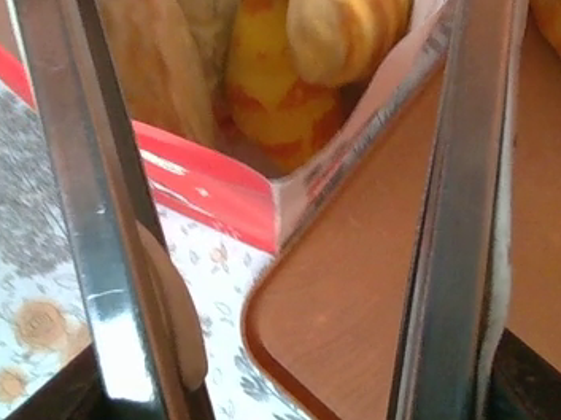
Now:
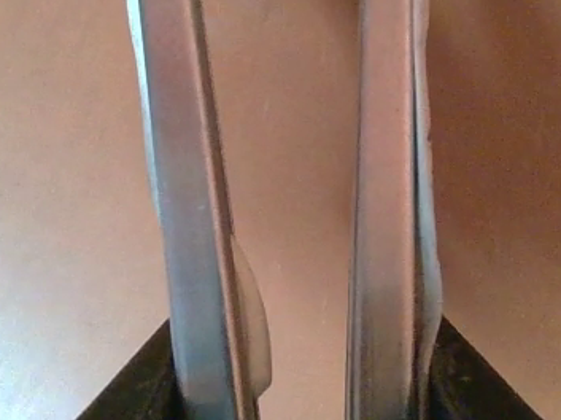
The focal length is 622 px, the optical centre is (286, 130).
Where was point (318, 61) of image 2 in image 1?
out of view
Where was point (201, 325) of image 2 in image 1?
moved
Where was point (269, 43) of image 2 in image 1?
out of view
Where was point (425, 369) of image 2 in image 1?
on the gripper
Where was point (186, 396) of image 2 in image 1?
on the gripper
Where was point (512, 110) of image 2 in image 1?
out of view
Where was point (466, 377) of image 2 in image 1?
on the gripper
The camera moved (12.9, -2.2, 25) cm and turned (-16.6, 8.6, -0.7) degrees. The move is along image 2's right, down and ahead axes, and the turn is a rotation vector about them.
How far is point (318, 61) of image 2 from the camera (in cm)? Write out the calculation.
In image 1: out of view, so can't triangulate
Depth ≈ 14.8 cm
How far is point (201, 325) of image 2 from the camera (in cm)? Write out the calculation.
In image 1: it moved, so can't triangulate
Depth ≈ 7.4 cm
